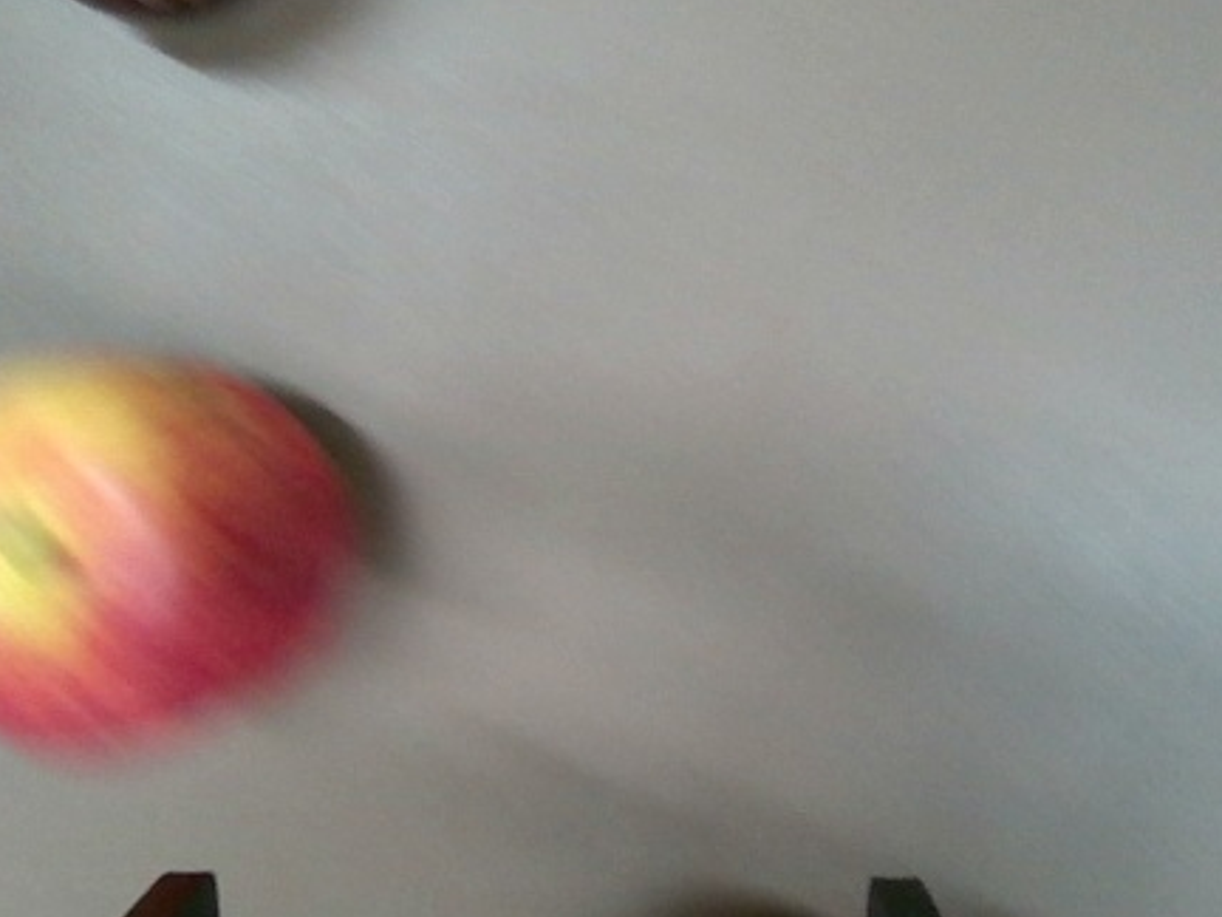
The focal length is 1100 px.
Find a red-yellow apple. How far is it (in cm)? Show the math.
Position in the image: (123, 550)
Edges: (128, 358), (128, 745)
Size in the image = 745 - 358 = 387 px
Real size ≈ 6.9 cm
Depth = focal length · real size / size in the image = 1100 · 6.9 / 387 = 19.6 cm
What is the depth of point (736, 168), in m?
0.233
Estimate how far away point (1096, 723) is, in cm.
25.9
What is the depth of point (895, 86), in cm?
23.0
